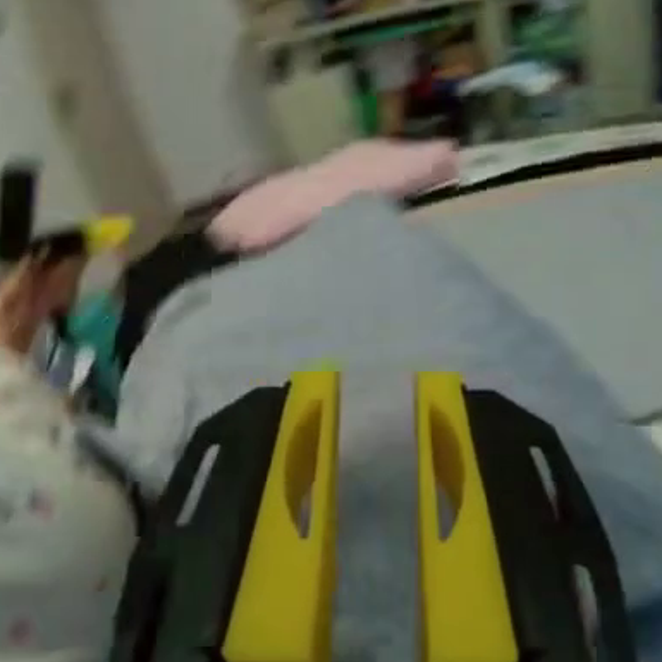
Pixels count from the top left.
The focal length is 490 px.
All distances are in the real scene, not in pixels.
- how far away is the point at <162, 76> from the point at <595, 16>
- about 355.8 cm
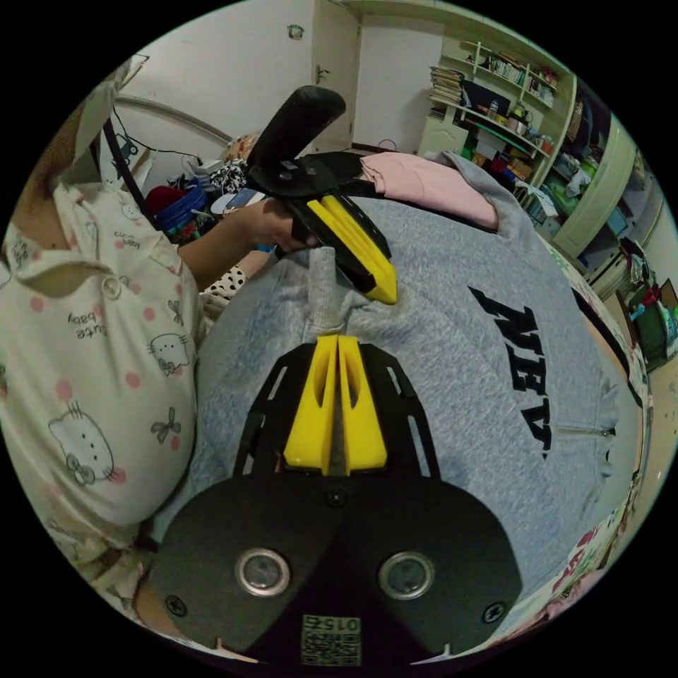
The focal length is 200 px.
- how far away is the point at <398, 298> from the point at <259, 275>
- about 24.1 cm
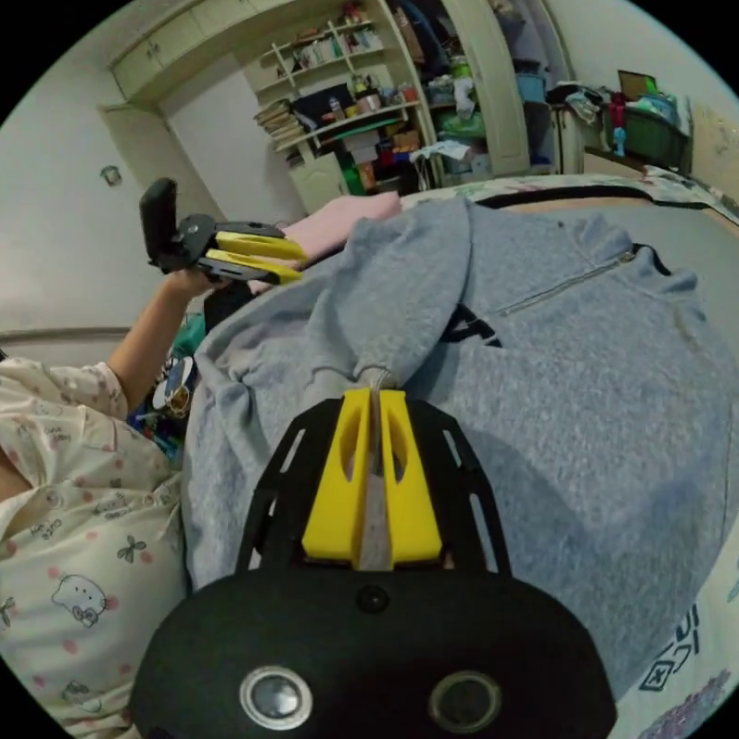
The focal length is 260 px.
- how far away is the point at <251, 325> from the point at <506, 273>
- about 52.1 cm
